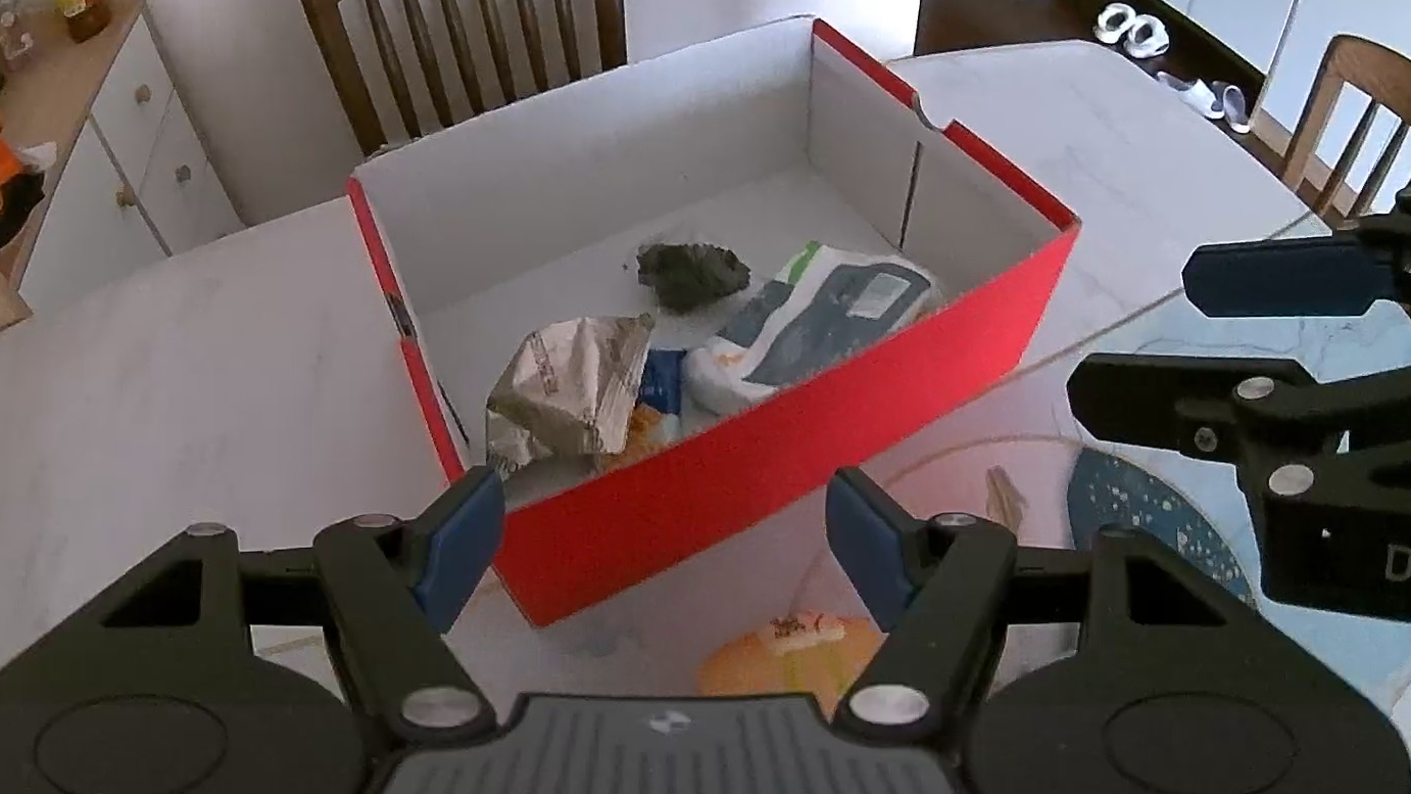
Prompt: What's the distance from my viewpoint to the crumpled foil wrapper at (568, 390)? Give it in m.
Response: 0.323m

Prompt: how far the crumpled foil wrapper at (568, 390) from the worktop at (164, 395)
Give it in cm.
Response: 28.2cm

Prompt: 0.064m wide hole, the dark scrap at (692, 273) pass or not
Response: yes

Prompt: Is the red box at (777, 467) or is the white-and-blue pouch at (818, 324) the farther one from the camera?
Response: the white-and-blue pouch

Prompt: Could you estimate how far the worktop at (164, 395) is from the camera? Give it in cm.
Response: 40.0cm

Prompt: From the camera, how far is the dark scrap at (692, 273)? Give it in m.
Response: 0.398m

